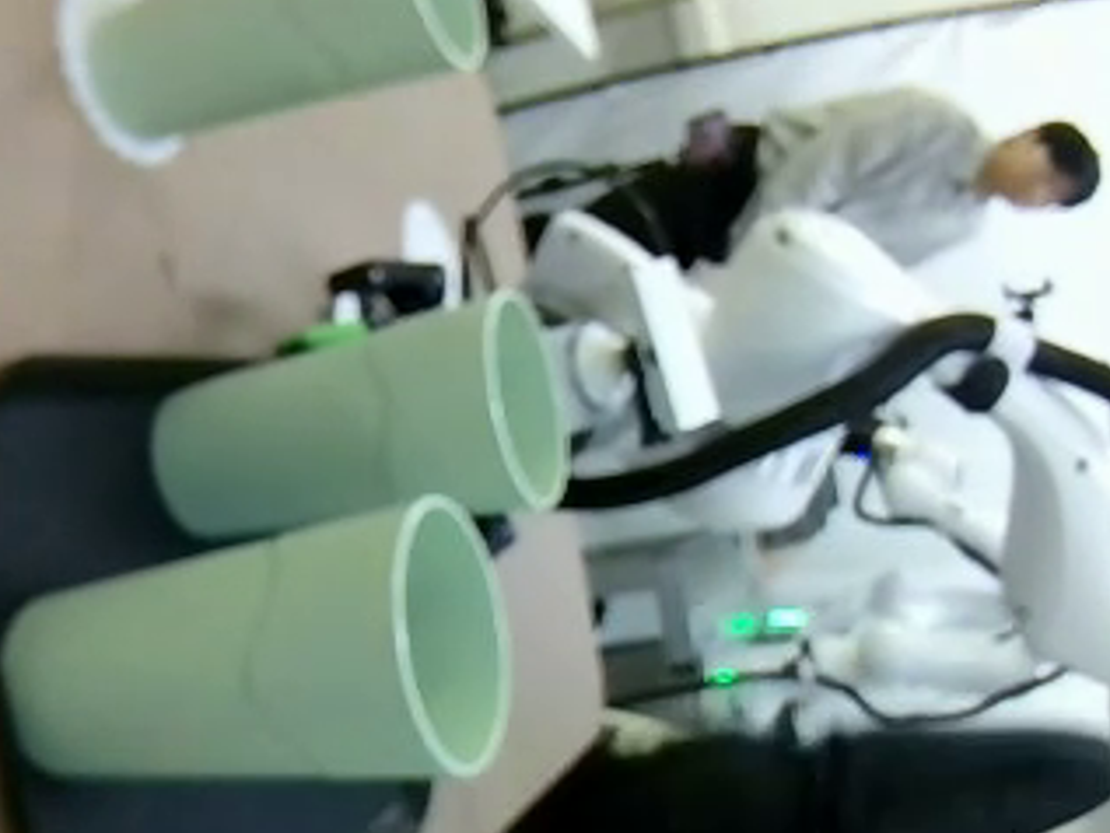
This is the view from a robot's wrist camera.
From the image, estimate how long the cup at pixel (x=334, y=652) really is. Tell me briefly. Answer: About 17.0 centimeters, I think.
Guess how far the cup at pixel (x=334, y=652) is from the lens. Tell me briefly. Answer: Roughly 36.5 centimeters from the viewpoint.
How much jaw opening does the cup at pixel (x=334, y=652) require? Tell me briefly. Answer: It's about 7.2 centimeters across.
